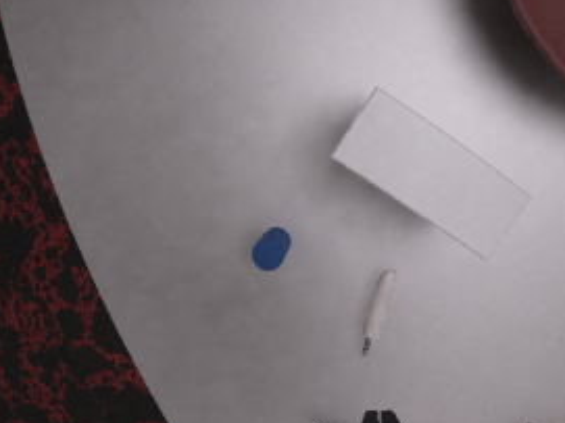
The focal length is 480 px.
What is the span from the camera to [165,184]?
28.2 cm

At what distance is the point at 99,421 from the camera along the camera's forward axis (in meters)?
1.088

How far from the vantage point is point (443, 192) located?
17.2 cm

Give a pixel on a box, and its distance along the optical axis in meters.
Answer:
[430,173], 0.171 meters

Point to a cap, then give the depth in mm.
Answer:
(272, 249), 249 mm

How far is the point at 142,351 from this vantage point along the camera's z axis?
1.006 feet

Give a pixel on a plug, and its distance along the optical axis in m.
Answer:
[378, 307], 0.265 m

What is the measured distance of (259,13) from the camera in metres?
0.255

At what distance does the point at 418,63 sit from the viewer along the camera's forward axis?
0.810ft
